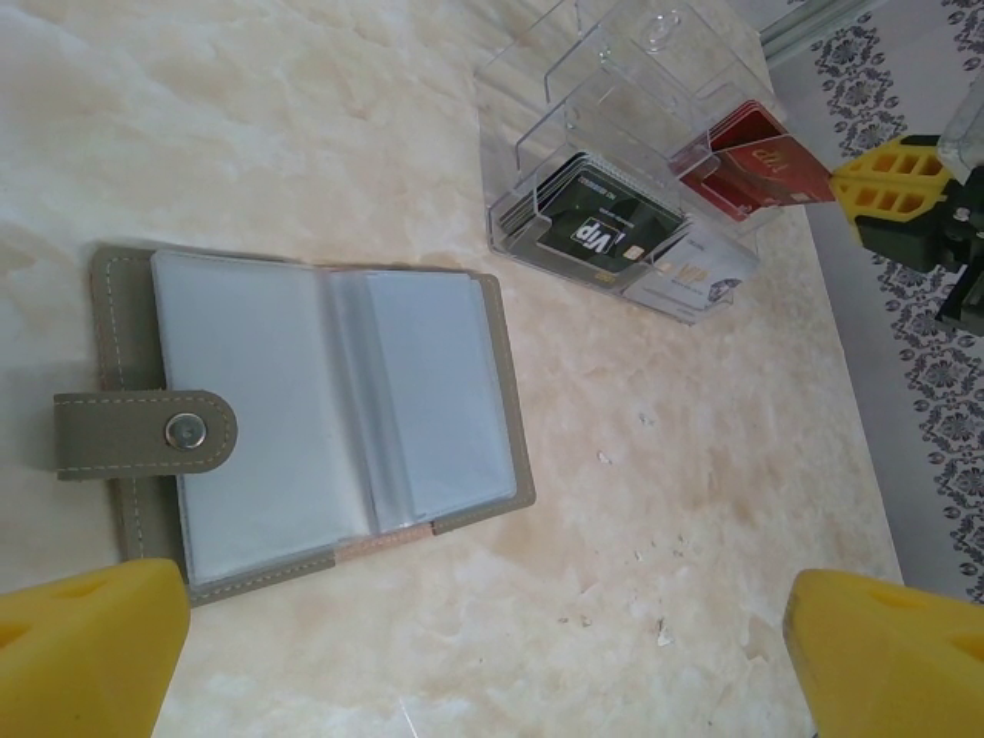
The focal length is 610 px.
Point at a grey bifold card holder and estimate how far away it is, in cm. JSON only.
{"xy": [295, 418], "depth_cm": 19.3}
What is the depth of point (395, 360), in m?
0.225
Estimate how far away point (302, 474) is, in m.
0.188
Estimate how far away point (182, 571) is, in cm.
16.3
